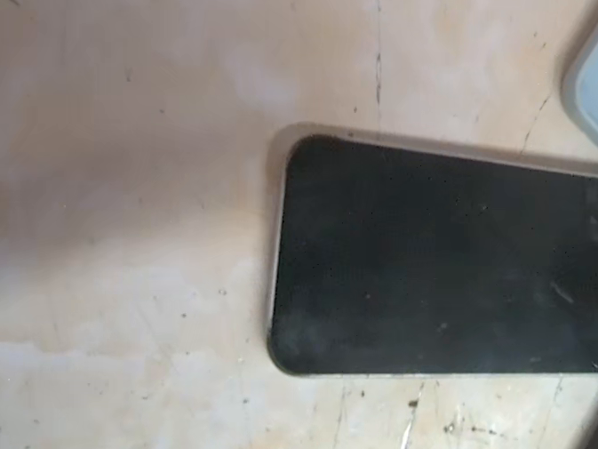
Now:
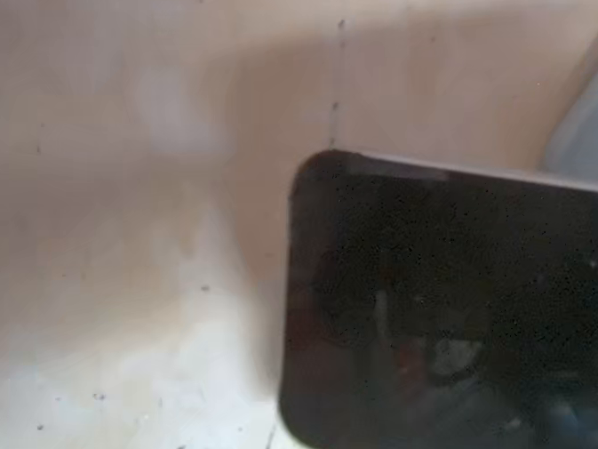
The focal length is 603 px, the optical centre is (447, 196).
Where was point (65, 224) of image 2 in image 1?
[185, 166]
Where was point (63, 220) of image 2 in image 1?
[184, 162]
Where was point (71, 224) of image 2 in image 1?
[189, 165]
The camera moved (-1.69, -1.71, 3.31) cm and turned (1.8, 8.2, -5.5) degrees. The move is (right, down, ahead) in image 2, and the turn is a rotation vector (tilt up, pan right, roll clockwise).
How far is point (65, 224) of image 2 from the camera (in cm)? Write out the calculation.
Same point in image 1: (185, 166)
Lens distortion: small
Corrected for the turn = (185, 166) rotated by (-1.8, -8.2, 5.5) degrees = (79, 152)
Shift in y = 152 - 224 = -72 px
Pixels from centre = 152 - 196 = -44 px
Depth = (focal length * move down - pixels from centre * move ahead) / shift = (603 * (-1.71) - (-44) * 3.31) / (-72) = (-1031.13 - (-145.64)) / (-72) = -885.49 / (-72) = 12.3 cm
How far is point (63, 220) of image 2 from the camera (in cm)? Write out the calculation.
Same point in image 1: (184, 162)
Lens distortion: small
Corrected for the turn = (184, 162) rotated by (-1.8, -8.2, 5.5) degrees = (79, 148)
Shift in y = 148 - 220 = -72 px
Pixels from centre = 148 - 196 = -48 px
Depth = (focal length * move down - pixels from centre * move ahead) / shift = (603 * (-1.71) - (-48) * 3.31) / (-72) = (-1031.13 - (-158.88)) / (-72) = -872.25 / (-72) = 12.1 cm
